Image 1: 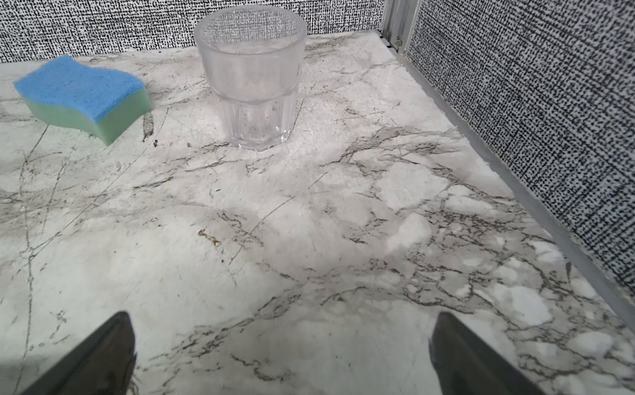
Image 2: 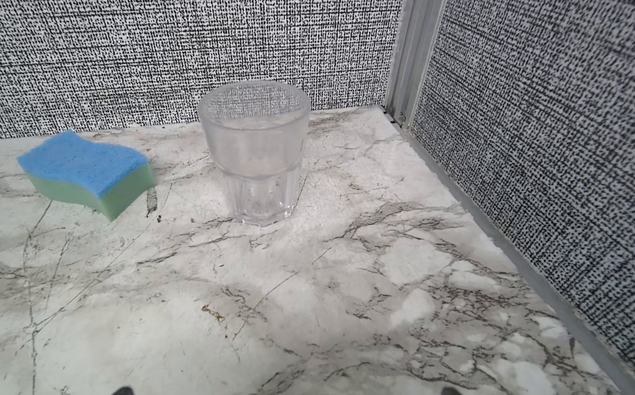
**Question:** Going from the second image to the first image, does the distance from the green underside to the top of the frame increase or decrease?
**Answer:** decrease

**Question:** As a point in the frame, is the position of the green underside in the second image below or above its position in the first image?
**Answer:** below

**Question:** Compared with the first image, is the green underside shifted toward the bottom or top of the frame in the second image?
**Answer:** bottom

